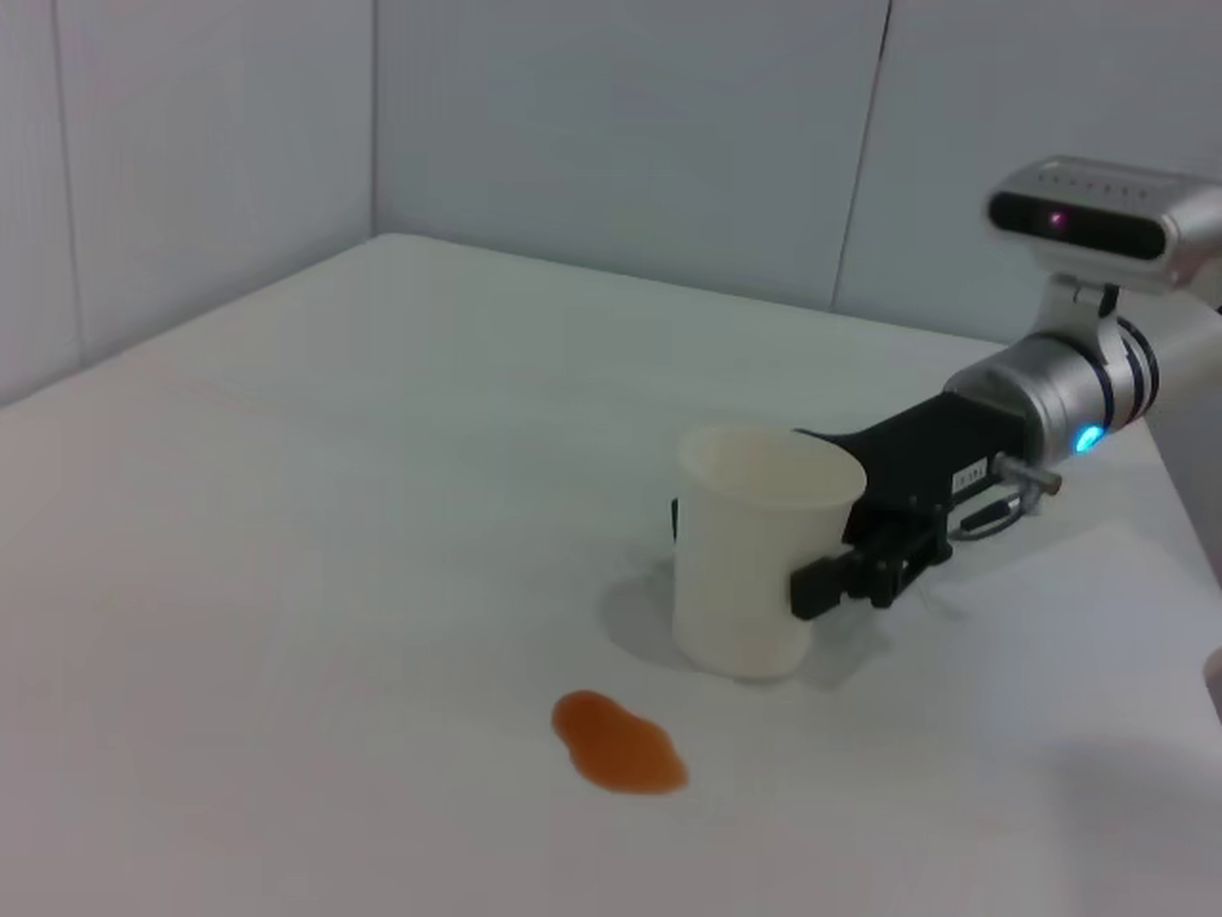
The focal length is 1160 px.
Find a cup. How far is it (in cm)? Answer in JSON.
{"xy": [755, 556], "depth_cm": 43.3}
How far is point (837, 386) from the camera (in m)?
0.761
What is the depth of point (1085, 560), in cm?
58.0
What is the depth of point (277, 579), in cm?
46.5
